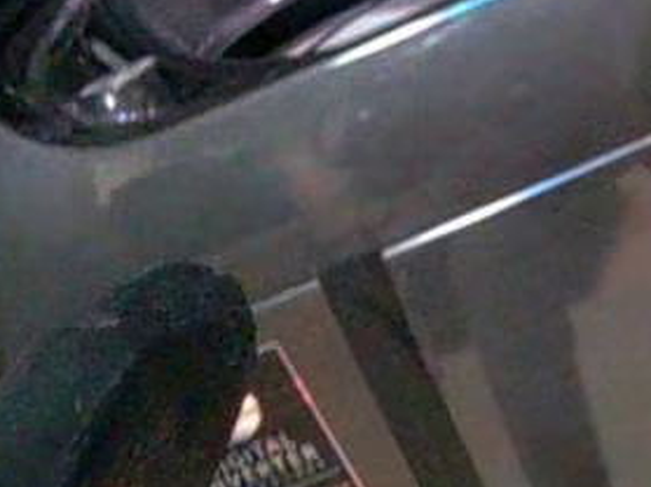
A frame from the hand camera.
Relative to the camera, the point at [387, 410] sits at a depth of 25.7 centimeters.
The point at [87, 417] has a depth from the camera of 7.1 centimeters.
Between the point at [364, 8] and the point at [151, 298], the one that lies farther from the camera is the point at [364, 8].
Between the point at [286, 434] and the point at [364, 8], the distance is 39.9 centimeters.
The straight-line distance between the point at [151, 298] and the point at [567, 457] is 20.4 centimeters.
